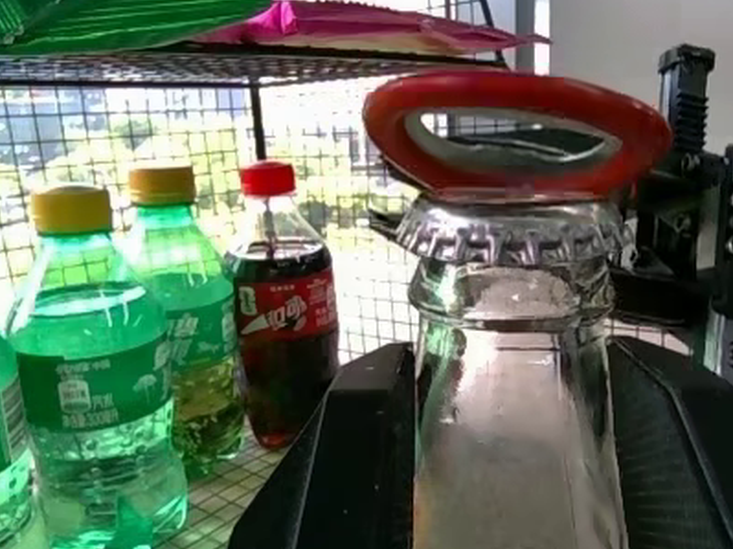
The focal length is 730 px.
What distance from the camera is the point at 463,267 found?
0.293ft

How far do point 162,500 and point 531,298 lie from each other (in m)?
0.279

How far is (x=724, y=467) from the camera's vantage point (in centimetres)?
6.3

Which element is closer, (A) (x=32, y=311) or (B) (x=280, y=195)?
(A) (x=32, y=311)

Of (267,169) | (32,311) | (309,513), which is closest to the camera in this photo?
(309,513)

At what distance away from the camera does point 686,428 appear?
72 millimetres

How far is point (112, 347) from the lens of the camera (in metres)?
0.297

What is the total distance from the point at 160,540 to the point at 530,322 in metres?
0.284

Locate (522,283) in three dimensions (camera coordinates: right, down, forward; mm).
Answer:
(19, 1, 88)

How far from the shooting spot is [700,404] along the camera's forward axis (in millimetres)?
76

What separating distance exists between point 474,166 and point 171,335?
290 millimetres

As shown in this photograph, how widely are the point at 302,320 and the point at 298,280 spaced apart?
2.2cm

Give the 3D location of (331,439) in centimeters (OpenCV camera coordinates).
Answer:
(-0.4, 1.7, 7.6)

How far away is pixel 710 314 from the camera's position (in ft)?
0.554

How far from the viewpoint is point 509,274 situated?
0.087 metres

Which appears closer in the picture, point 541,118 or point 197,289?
point 541,118

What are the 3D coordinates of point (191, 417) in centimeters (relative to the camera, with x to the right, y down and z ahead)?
(-8.6, 7.2, 37.0)

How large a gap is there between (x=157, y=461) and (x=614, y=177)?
279 millimetres

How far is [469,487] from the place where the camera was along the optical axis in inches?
3.69

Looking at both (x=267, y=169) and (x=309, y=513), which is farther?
(x=267, y=169)

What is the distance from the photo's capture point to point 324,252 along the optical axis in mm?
412

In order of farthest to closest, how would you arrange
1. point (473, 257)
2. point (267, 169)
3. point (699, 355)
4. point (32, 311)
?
1. point (267, 169)
2. point (32, 311)
3. point (699, 355)
4. point (473, 257)
